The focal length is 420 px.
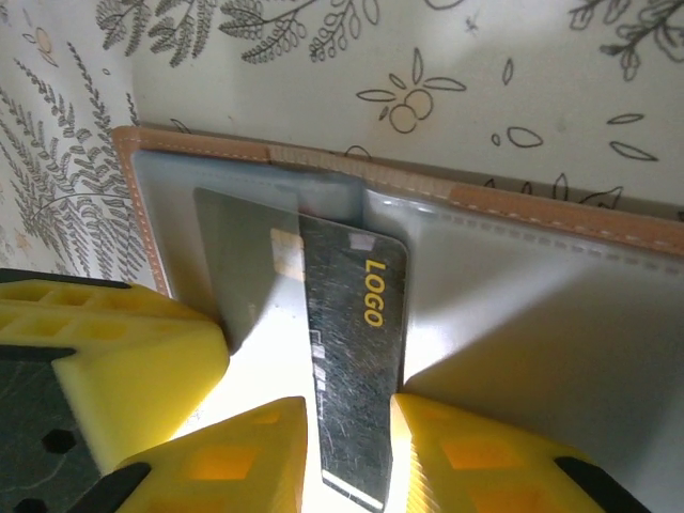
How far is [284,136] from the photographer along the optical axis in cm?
9.0

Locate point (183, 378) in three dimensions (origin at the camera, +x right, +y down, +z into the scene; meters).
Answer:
(-0.041, 0.031, 0.105)

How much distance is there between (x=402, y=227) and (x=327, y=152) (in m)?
0.022

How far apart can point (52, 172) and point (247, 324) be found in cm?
12.0

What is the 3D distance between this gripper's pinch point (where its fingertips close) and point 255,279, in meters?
0.041

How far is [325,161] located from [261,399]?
0.084 metres

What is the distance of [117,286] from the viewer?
4.88 inches

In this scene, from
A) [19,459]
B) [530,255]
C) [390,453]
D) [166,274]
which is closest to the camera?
[530,255]

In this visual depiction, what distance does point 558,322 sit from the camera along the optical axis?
0.067 m

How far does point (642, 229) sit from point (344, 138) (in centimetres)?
5.1

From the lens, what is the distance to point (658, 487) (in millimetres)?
70

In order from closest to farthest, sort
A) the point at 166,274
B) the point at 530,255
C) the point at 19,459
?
the point at 530,255 → the point at 19,459 → the point at 166,274

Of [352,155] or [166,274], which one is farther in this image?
[166,274]

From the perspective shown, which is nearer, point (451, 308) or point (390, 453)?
point (451, 308)

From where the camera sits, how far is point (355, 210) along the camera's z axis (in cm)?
8.2

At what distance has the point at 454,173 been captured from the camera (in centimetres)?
7.1

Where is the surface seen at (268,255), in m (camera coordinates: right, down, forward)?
(-0.018, 0.000, 0.100)

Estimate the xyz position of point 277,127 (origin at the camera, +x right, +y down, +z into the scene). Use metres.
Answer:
(-0.015, -0.028, 0.090)

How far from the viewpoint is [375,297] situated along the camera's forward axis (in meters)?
0.087

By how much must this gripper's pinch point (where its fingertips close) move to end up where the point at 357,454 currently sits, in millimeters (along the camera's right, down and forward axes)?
(2, 20, 23)

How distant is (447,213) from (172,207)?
80 mm

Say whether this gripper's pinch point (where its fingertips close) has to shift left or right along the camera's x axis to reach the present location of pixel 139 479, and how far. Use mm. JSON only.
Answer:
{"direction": "left", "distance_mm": 31}

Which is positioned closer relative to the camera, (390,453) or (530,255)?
(530,255)

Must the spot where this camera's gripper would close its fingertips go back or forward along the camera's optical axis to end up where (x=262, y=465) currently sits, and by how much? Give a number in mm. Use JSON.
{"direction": "back", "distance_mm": 30}

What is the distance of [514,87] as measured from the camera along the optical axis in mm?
60

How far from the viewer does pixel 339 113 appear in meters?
0.079

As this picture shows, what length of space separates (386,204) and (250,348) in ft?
0.224
